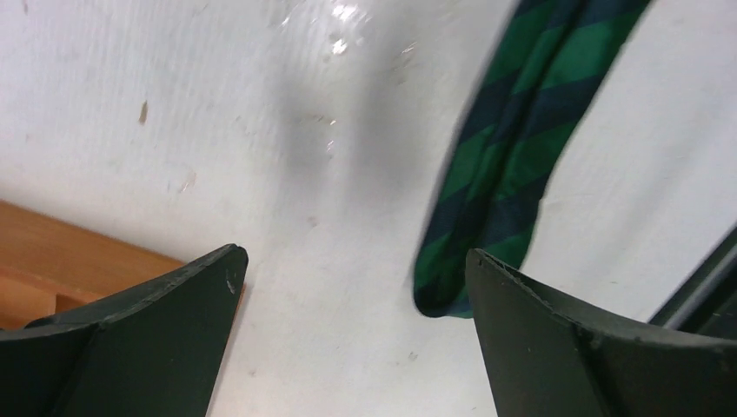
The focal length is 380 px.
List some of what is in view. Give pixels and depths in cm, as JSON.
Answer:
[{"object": "tabletop", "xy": [262, 130], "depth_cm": 20.6}]

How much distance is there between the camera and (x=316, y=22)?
0.18m

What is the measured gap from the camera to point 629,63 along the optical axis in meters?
0.19

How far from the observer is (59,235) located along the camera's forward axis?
0.22 m

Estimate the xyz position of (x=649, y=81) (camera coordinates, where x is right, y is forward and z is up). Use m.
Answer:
(0.147, 0.192, 0.068)

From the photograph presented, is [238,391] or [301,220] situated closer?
[301,220]

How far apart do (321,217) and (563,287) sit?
0.17 meters

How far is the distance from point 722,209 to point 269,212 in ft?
0.89

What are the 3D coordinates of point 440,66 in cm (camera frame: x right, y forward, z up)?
(3.8, 19.1, 7.5)

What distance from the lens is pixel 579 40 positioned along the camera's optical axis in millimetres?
183

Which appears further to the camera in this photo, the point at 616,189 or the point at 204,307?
the point at 616,189

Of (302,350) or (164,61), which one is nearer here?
(164,61)

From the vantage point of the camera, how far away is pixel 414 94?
0.20 meters

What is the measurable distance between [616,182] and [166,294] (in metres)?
0.23

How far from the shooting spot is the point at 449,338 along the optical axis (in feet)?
0.87

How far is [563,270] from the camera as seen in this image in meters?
0.24

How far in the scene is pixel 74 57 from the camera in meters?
0.19

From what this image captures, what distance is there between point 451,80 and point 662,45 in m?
0.10
